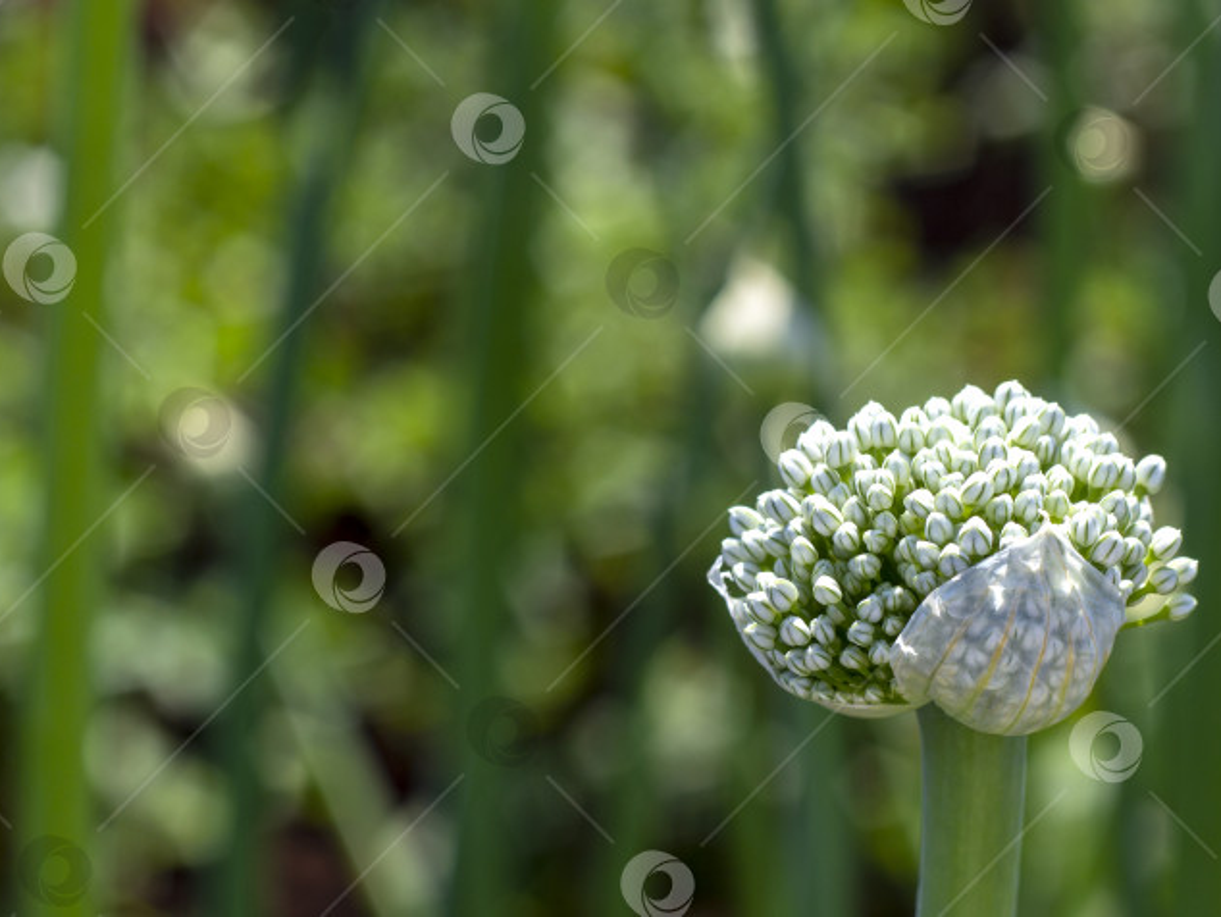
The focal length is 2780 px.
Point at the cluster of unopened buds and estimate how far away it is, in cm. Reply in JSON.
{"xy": [933, 528], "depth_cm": 27.2}
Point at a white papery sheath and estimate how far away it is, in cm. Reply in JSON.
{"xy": [1012, 638], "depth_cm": 25.7}
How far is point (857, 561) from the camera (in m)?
0.277
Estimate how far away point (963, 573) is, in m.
0.266
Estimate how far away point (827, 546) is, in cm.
28.8
